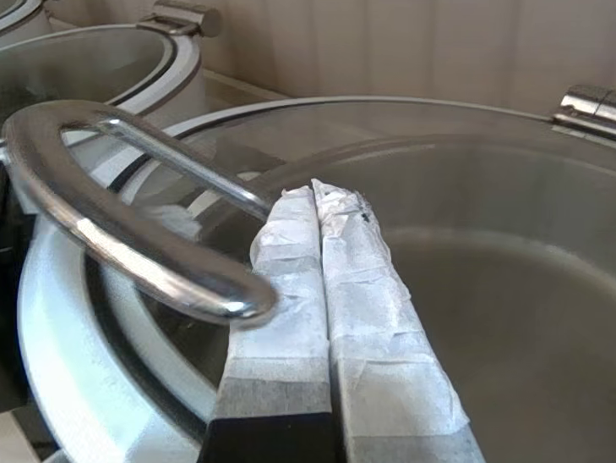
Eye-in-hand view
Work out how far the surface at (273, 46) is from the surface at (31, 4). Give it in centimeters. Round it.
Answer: 50 cm.
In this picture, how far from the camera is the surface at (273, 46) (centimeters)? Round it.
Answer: 63 cm.
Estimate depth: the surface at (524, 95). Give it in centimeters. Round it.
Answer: 44 cm.
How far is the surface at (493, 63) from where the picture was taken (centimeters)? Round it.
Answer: 45 cm.
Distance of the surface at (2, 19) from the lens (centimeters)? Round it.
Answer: 80 cm.
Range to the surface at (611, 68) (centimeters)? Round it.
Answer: 39 cm.
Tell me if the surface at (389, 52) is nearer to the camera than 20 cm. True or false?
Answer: False.
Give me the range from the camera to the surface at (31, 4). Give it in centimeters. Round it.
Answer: 86 cm.
